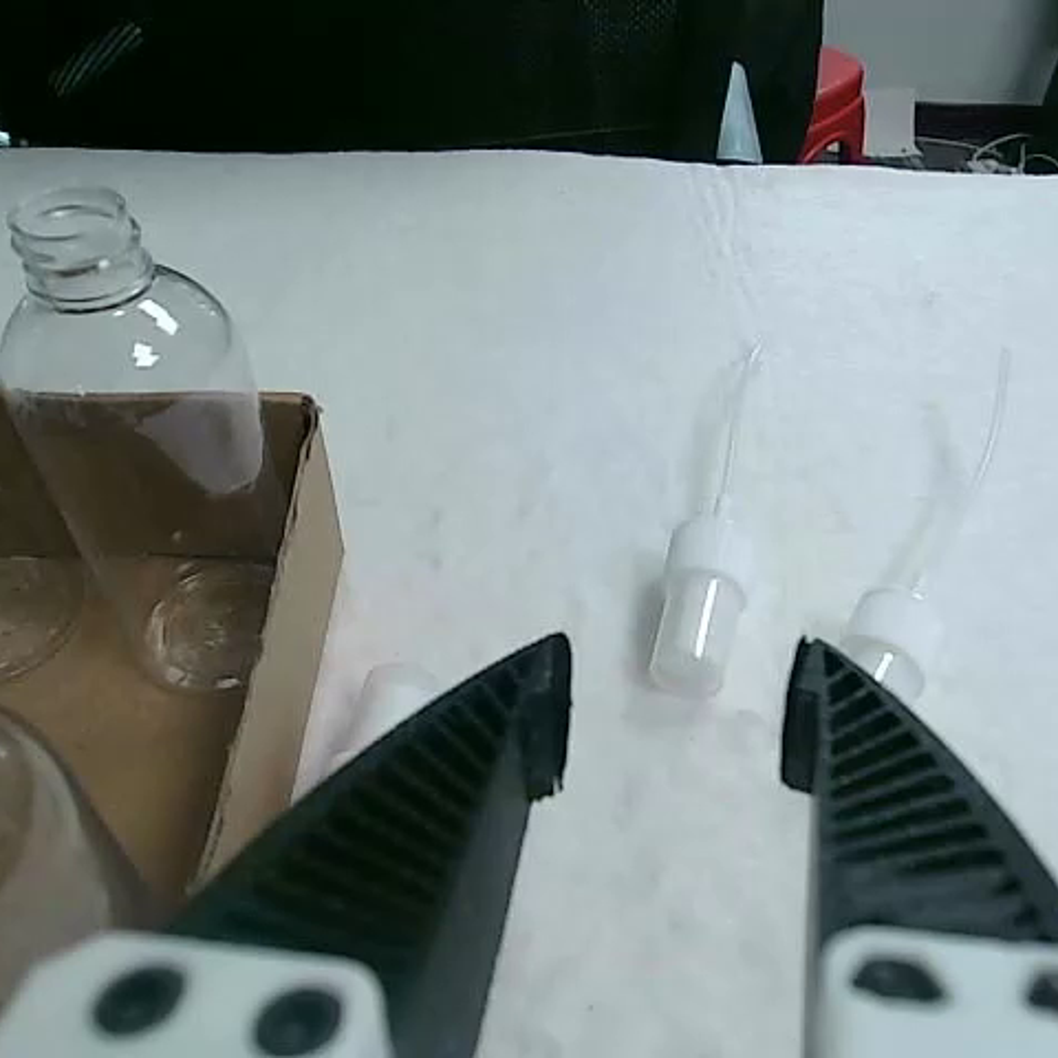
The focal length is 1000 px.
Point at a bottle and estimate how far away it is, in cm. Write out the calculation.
Position in the image: (122, 364)
Endpoints: (48, 486), (251, 384)
Apparent size = √((251 − 48)² + (486 − 384)²) = 227 px
Real size ≈ 4.2 cm
Distance from the camera = focal length × real size / apparent size = 1000 × 4.2 / 227 = 18.5 cm
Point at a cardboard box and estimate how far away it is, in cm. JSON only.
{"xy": [186, 772], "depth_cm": 23.6}
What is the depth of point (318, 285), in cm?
38.1
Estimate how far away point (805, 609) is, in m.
0.276
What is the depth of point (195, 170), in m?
0.442
